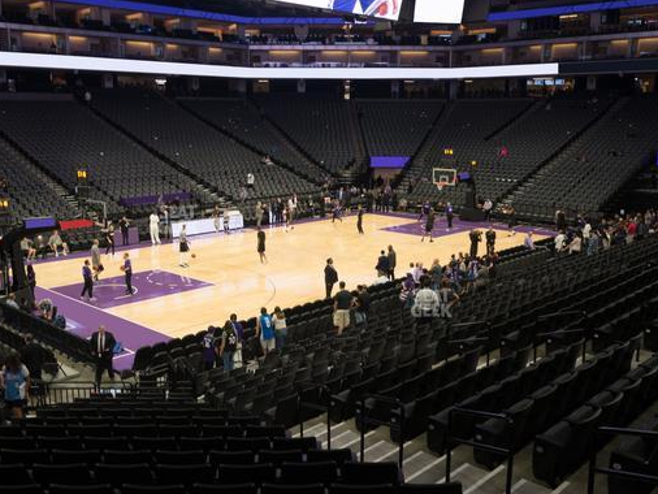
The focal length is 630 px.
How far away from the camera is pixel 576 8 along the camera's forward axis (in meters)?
45.0

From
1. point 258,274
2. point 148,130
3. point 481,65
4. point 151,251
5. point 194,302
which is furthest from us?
point 481,65

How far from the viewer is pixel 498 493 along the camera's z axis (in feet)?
20.7

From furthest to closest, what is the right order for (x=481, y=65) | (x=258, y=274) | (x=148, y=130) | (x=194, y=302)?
(x=481, y=65) > (x=148, y=130) > (x=258, y=274) > (x=194, y=302)

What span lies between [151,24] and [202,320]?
116 feet

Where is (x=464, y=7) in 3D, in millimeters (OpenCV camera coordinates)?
(7290, -12890, 34287)

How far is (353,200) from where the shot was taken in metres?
40.4

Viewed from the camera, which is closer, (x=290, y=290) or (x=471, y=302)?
(x=471, y=302)

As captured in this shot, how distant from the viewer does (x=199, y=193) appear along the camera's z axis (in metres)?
35.9

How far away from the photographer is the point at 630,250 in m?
21.1

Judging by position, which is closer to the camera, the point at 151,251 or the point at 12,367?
the point at 12,367

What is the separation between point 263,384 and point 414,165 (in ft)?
119

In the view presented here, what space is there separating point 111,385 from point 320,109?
39.6m

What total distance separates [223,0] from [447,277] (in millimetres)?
37046

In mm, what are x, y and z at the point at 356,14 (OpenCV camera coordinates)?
(1393, -11618, 31756)

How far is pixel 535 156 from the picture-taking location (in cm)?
4081

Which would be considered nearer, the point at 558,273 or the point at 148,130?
the point at 558,273

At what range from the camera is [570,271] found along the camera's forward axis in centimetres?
1860

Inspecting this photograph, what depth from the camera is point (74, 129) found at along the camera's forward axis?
119ft

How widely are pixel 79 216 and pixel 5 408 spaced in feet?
69.0

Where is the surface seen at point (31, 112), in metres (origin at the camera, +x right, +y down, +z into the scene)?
(-17.24, -7.81, 36.17)

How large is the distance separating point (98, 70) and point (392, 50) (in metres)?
23.6

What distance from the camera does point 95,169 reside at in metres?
33.8
